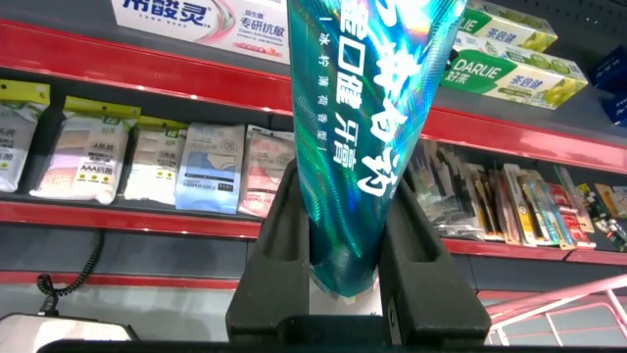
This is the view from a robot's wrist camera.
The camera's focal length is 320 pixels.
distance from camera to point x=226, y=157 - 69cm
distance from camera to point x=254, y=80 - 32cm
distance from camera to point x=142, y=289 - 97cm
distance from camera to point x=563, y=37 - 56cm
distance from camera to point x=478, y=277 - 122cm
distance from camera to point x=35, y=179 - 60cm
